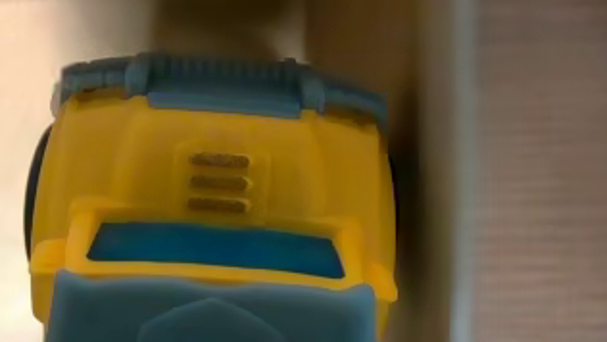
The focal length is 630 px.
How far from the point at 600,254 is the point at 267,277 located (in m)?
0.178

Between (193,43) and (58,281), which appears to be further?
(193,43)

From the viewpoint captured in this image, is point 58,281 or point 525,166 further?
point 525,166

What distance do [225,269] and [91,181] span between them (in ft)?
0.079

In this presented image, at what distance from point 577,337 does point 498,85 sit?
3.55 inches

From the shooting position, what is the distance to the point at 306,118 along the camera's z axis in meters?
0.093

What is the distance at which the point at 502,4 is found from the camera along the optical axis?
0.202 metres

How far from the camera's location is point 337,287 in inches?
3.05

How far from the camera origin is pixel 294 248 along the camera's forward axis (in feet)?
0.270

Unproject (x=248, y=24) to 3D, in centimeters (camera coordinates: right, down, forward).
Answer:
(-1.7, -4.3, 18.6)

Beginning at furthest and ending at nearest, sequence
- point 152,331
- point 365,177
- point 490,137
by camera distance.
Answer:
point 490,137 → point 365,177 → point 152,331

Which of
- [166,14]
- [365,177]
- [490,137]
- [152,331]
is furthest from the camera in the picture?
[490,137]

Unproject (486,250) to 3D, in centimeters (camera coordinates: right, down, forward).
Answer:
(5.8, 2.6, 21.4)

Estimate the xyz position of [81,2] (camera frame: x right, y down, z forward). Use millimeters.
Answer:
(-64, -49, 174)

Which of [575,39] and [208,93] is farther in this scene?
[575,39]

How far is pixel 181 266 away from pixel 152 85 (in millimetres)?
29

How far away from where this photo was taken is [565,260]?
220 millimetres

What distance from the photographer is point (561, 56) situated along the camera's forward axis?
0.685ft

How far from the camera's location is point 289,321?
74 millimetres

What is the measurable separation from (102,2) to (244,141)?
11.0 centimetres

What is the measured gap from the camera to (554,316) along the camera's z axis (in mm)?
222

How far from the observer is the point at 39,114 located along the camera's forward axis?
6.96 inches

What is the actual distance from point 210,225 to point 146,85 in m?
0.023
